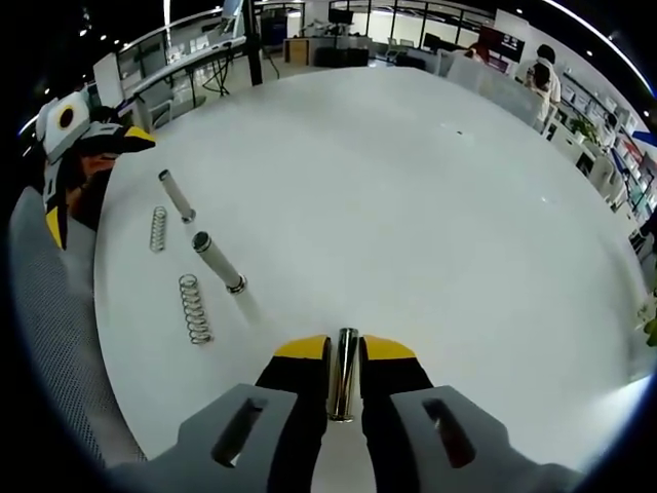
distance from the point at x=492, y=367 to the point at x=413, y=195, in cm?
~17.5 centimetres

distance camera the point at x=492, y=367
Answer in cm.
Roughly 11.3 centimetres.

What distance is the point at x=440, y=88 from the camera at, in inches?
21.5 inches, roughly.

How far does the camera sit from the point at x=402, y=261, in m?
Its depth is about 0.165 metres.

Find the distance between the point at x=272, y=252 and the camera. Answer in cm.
The camera is 16.5 centimetres from the point at x=272, y=252.

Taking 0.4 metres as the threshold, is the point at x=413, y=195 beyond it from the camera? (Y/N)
N

